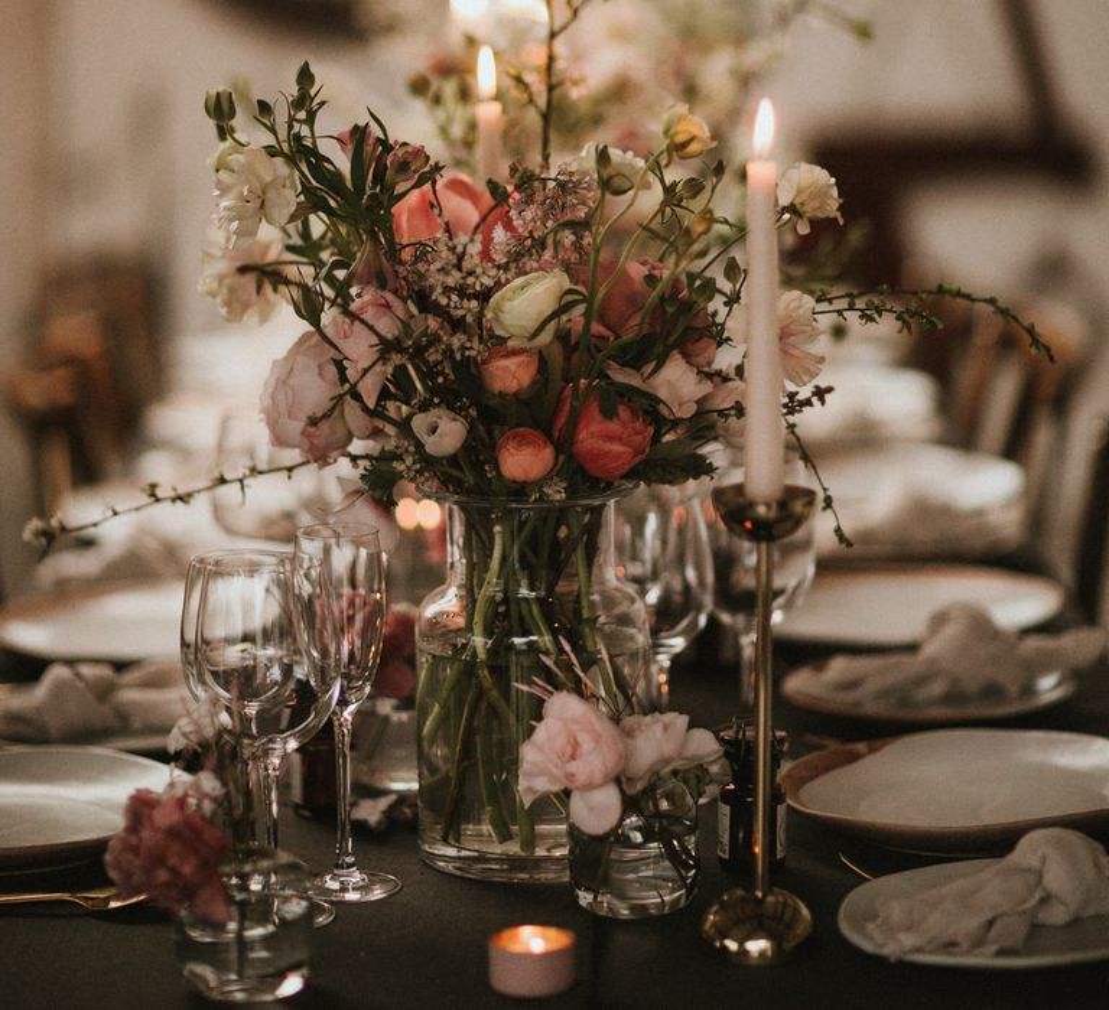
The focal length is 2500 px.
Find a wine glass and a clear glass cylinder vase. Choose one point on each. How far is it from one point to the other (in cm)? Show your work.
Wine glass: at (351, 661), depth ≈ 142.4 cm
Clear glass cylinder vase: at (506, 668), depth ≈ 146.3 cm
Difference in the image plane ≈ 8.7 cm
Depth difference = 146.3 − 142.4 = 3.9 cm
Distance = √(difference in the image plane² + depth difference²) = √(8.7² + 3.9²) = 9.5 cm
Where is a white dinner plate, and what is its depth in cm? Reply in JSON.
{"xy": [932, 712], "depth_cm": 175.9}
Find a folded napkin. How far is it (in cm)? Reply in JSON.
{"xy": [955, 664], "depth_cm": 181.2}
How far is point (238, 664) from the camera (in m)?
1.385
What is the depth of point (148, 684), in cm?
181.8
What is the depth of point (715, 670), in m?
1.911
